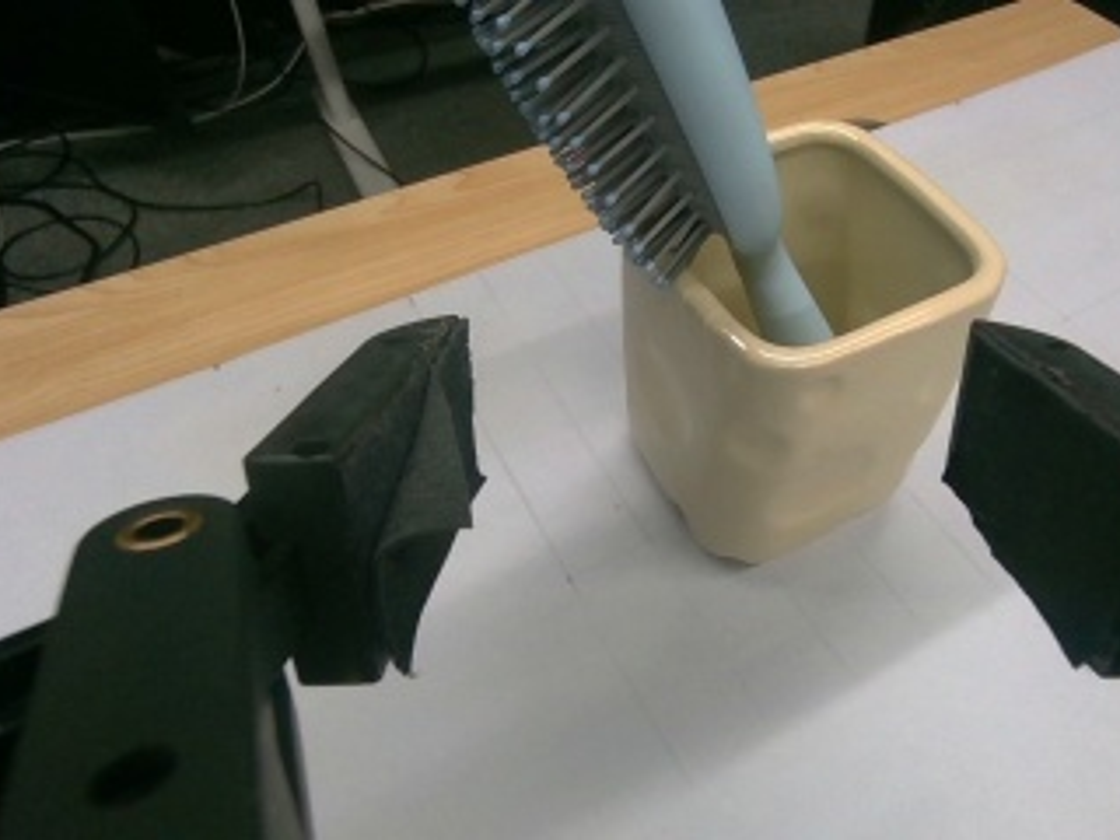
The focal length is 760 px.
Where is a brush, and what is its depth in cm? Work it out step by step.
Location: (621, 71)
Endpoints: (587, 199), (753, 109)
Apparent size = sqrt((753 - 587)**2 + (199 - 109)**2) = 189 px
Actual size ~ 3.6 cm
Depth = focal length * actual size / apparent size = 760 * 3.6 / 189 = 14.5 cm
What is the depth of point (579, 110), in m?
0.14
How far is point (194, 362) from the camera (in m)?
0.32
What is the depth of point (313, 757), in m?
0.22
